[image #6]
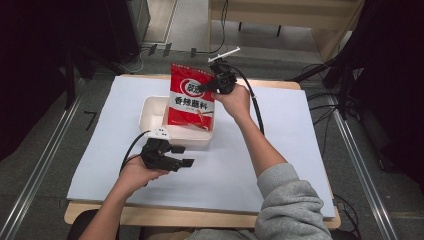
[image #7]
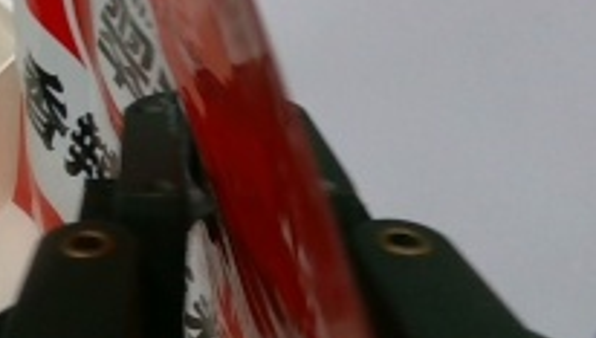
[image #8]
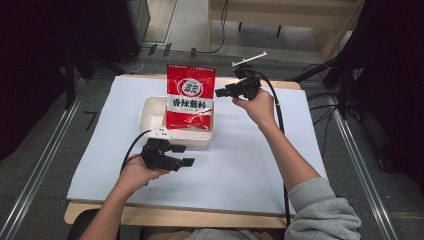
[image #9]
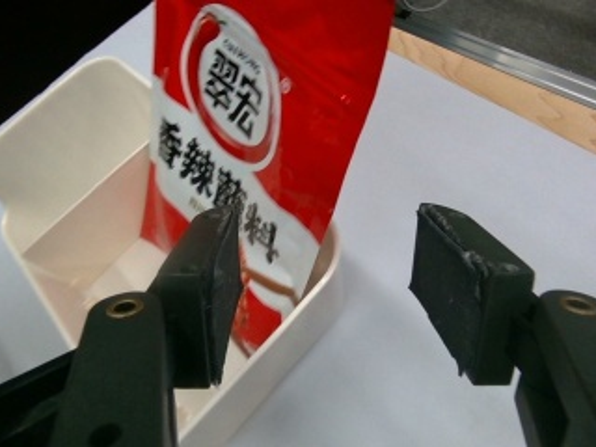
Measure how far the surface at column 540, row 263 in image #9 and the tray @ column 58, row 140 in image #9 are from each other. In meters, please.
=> Looks like 0.330m.
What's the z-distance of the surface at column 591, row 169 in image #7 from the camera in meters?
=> Its depth is about 0.244m.
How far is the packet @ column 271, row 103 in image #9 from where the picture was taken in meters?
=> I'd estimate 0.163m.
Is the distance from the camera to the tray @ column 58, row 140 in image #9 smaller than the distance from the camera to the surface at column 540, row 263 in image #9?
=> No.
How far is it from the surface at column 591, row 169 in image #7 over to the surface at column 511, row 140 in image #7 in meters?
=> I get 0.027m.
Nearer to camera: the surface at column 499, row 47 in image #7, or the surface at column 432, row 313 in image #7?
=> the surface at column 432, row 313 in image #7
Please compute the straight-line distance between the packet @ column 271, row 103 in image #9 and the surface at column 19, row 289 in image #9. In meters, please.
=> Estimated: 0.285m.
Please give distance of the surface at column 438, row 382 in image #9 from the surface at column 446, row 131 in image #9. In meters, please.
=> About 0.174m.
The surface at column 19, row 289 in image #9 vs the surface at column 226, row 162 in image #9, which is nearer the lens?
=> That's the surface at column 226, row 162 in image #9.
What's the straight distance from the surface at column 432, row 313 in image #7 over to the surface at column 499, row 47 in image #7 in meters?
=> It comes to 0.216m.
